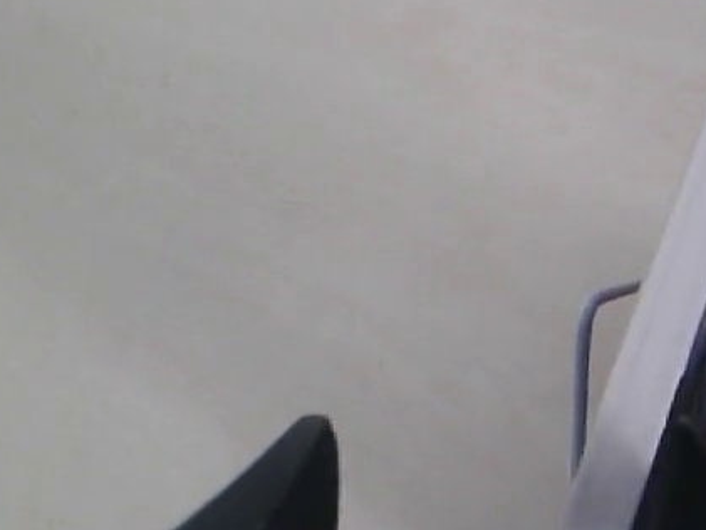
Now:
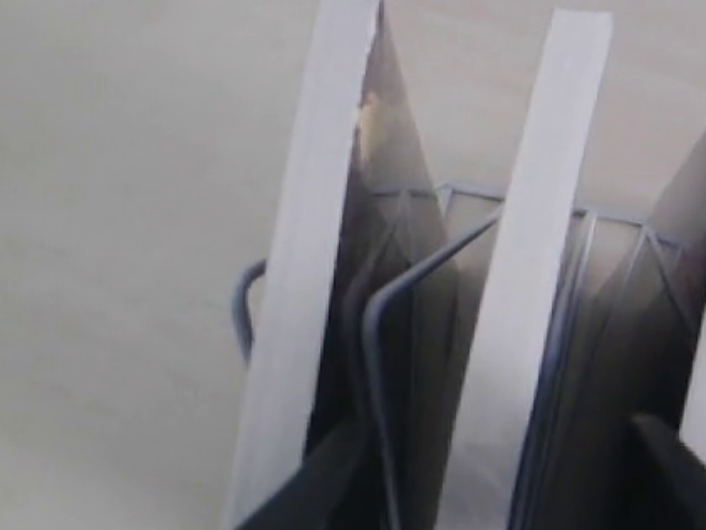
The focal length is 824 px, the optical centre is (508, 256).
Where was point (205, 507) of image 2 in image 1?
out of view
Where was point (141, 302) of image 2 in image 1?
[422, 356]
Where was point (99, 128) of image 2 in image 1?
[400, 196]
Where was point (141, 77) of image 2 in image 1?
[440, 154]
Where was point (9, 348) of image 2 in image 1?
[306, 385]
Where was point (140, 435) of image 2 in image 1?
[411, 481]
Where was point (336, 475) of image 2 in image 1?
on the gripper
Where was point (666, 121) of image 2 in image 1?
out of view
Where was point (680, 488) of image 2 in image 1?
on the gripper
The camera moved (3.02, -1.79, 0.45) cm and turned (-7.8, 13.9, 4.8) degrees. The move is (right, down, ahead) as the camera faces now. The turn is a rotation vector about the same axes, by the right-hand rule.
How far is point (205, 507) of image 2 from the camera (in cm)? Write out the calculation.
Same point in image 1: out of view, so can't triangulate
Depth by eye ≈ 33.4 cm
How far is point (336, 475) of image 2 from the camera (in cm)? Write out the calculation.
Same point in image 1: it moves with the camera, so can't triangulate
Depth by eye ≈ 9.5 cm
